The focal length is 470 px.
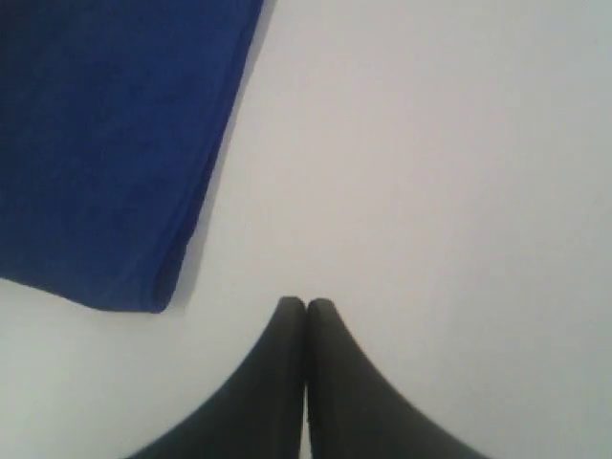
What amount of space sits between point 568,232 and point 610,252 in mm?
19

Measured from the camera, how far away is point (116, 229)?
0.227 m

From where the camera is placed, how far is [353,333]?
21.4cm

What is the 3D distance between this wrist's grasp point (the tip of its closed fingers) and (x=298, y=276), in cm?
9.9

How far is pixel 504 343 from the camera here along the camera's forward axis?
20.9 centimetres

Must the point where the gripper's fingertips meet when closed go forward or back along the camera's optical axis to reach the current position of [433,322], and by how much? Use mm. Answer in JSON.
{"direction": "forward", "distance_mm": 93}

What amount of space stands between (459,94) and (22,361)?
242 millimetres

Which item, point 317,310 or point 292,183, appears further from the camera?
point 292,183

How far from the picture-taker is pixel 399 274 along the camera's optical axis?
21.6cm

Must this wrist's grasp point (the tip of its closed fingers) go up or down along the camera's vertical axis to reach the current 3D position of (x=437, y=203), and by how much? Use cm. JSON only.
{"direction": "up", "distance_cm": 3.5}

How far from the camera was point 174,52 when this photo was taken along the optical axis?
0.238 meters

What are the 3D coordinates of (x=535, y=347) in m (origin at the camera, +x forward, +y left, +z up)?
(0.208, -0.101, -0.060)

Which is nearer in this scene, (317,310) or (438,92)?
(317,310)

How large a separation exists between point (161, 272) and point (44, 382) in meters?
0.076

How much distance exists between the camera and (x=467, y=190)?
0.220m

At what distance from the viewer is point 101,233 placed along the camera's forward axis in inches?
8.93

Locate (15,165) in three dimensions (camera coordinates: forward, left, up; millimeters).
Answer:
(235, 143, 22)

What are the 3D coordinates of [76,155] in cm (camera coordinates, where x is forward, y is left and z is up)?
(23.4, 11.2, 2.7)

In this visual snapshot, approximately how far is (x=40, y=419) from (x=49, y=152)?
12.6 centimetres

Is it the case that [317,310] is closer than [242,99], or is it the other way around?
[317,310]

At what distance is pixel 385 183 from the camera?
223mm

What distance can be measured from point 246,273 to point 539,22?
18.5cm

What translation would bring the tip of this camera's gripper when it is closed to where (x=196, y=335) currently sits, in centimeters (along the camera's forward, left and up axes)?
(10.0, 5.0, -2.7)

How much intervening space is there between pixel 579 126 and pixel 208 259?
184 millimetres

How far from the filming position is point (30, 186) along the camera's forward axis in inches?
9.17
